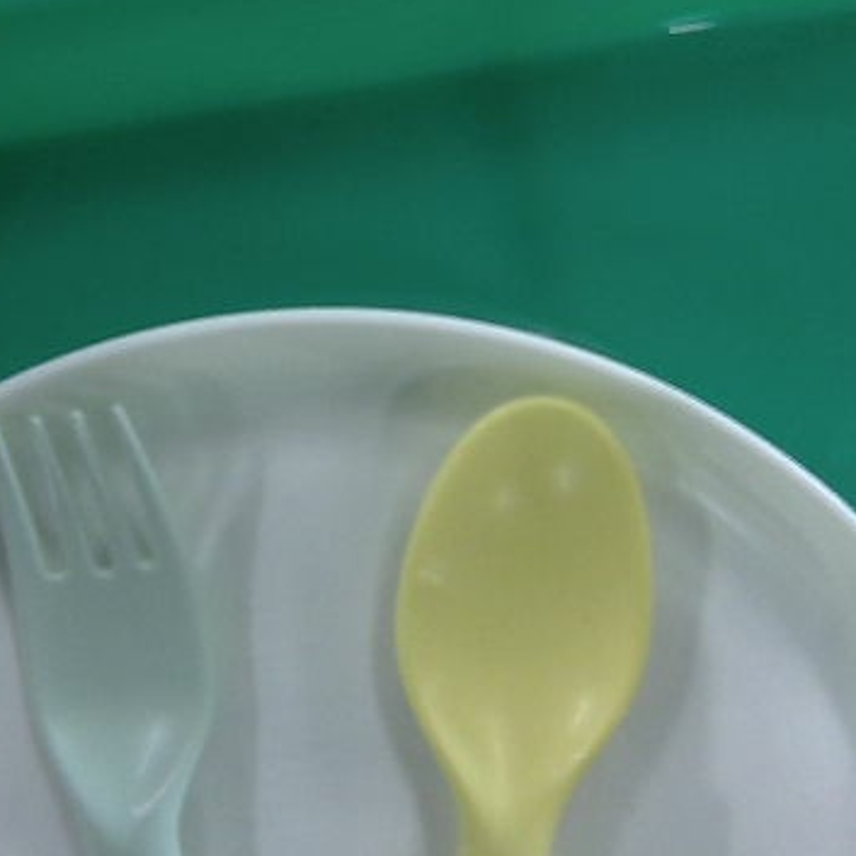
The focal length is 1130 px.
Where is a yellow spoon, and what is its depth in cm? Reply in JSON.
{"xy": [524, 585], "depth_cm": 14.9}
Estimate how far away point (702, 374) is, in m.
0.160
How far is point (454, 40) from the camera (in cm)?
14.9
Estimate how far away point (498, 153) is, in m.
0.157
